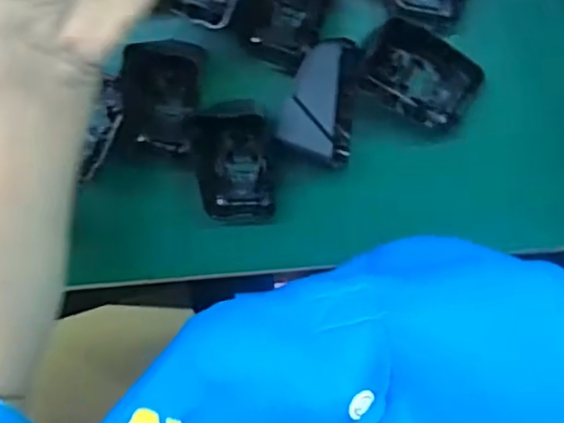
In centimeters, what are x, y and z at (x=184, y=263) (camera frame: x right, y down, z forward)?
(-6.0, 3.2, 41.4)

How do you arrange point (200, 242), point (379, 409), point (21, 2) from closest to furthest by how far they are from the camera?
1. point (379, 409)
2. point (21, 2)
3. point (200, 242)

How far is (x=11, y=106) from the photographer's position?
0.266 m

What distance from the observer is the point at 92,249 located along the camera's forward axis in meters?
0.404

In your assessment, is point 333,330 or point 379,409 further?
point 333,330

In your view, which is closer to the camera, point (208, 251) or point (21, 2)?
point (21, 2)

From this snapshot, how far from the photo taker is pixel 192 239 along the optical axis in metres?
0.413

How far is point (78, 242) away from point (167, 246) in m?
0.052

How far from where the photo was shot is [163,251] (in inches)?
16.24

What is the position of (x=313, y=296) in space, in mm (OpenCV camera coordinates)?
(13, 34, 268)

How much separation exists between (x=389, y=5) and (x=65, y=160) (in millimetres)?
192

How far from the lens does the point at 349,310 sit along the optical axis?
25.5 cm

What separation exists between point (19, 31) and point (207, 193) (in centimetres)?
16.1

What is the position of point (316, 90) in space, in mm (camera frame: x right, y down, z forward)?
(18, -63, 348)

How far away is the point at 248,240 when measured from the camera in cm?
41.1

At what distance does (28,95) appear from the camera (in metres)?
0.266

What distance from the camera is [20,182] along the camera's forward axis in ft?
0.956

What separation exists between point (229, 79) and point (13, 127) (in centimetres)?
14.5

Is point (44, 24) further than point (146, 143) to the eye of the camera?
No

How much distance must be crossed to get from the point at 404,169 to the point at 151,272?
16.6 centimetres

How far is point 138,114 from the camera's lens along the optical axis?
1.311 ft

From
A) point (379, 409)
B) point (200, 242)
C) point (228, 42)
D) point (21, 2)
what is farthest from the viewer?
point (200, 242)
